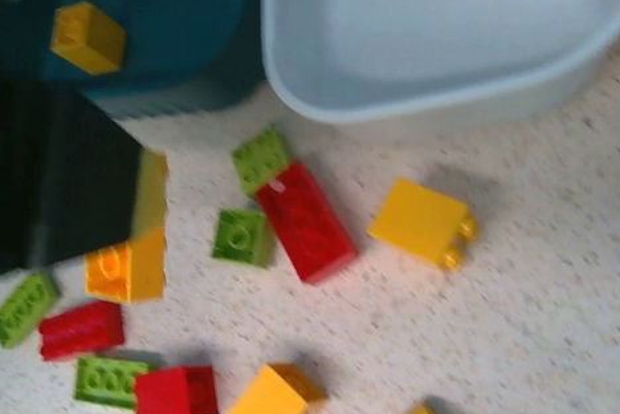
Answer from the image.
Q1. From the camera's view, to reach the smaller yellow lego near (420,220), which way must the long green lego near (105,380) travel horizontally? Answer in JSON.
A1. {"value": "right"}

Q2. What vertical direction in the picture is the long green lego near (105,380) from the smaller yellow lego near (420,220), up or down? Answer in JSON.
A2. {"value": "down"}

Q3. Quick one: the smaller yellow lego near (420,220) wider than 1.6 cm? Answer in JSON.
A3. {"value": true}

